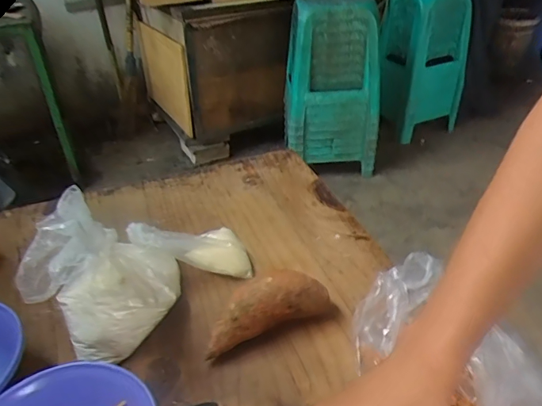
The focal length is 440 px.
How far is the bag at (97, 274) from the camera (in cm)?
42.2
